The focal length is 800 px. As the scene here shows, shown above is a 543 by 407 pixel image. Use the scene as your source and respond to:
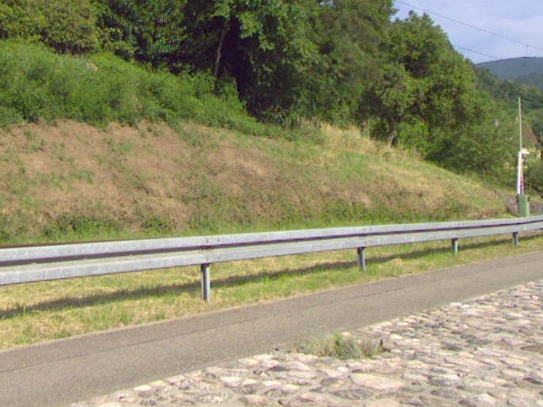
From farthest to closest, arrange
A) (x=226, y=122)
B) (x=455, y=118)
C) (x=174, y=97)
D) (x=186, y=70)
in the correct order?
(x=455, y=118) → (x=186, y=70) → (x=226, y=122) → (x=174, y=97)

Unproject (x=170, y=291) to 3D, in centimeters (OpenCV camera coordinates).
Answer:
(-121, 101, 955)

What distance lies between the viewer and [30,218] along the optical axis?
20.3 metres

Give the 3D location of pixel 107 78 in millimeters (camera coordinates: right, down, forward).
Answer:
(-6191, -4576, 29728)

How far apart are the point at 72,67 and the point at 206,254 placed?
1861 cm

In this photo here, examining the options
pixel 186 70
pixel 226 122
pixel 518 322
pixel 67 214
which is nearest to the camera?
pixel 518 322

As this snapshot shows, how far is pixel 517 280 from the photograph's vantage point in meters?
12.8

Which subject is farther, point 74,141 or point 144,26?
point 144,26

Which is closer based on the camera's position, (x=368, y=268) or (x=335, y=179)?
(x=368, y=268)

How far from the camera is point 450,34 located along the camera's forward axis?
5071 cm

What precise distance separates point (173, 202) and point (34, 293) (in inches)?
658

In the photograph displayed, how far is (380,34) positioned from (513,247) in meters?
25.0

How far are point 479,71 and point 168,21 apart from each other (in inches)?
918

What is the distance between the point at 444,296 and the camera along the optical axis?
10676mm

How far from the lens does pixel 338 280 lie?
38.6ft

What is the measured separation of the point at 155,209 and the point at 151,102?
6177mm

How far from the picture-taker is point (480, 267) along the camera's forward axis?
14.5 meters

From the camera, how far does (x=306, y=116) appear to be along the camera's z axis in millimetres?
42459

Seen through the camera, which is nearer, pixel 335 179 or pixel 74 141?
pixel 74 141

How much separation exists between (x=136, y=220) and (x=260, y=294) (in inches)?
547

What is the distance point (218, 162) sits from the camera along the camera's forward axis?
28.6m

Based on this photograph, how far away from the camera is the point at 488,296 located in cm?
1062

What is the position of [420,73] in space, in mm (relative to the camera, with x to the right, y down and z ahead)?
(8807, -7644, 51280)
